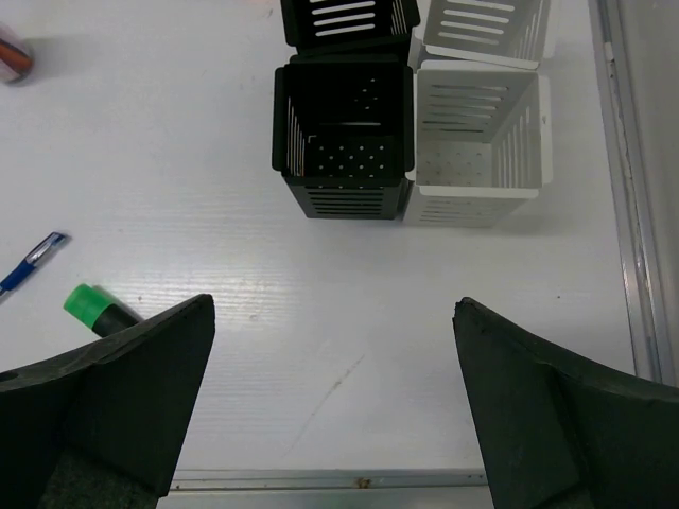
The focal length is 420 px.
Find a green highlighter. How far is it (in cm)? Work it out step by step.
Position in the image: (96, 310)
Endpoints: (89, 328), (111, 299)
Span in pixels = √((111 - 89)² + (328 - 299)²) = 36 px
Physical span ≈ 2.8 cm
Distance from the camera = focal length × physical span / span in pixels = 420 × 2.8 / 36 = 32.7 cm
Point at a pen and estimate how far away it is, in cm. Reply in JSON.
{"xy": [36, 257], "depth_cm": 35.5}
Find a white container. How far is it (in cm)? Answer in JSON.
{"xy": [503, 32], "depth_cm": 33.5}
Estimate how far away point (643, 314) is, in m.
0.33
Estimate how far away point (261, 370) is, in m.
0.34
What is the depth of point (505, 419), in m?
0.10
